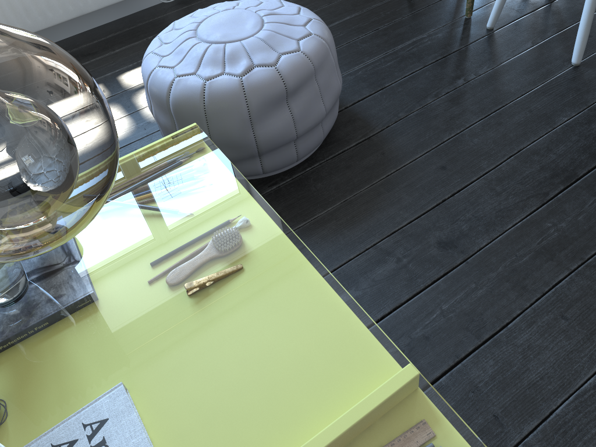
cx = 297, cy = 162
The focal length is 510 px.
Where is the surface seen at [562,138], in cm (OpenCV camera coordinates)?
(79, -7, 153)

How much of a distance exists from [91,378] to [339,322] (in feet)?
16.3

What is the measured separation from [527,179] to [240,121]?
0.81 m

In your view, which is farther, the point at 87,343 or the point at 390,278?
the point at 87,343

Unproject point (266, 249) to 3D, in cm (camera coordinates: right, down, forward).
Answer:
(-64, 179, 1052)

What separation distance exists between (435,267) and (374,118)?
0.62 meters

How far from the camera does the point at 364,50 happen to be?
2042 mm

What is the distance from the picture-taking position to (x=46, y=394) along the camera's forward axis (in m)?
9.78

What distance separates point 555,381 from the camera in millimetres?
1023

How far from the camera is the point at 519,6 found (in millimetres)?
2146

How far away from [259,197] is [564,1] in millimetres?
8694

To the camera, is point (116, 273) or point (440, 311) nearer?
point (440, 311)

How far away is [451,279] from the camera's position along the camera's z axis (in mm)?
1224

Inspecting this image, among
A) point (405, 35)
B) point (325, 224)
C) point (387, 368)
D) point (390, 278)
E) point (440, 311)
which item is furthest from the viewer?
point (387, 368)

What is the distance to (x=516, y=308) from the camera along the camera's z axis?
1.15 m

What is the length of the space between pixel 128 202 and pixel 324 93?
32.3ft

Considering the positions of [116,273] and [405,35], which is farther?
[116,273]

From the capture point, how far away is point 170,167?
10574 millimetres

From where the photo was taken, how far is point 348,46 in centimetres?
208

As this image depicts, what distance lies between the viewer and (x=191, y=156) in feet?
34.6

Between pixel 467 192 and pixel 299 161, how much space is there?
503 millimetres

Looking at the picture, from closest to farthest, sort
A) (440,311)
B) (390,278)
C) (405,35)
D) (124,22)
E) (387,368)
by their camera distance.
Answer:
(440,311), (390,278), (405,35), (124,22), (387,368)

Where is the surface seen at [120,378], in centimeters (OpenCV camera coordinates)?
(-350, 425, 1008)
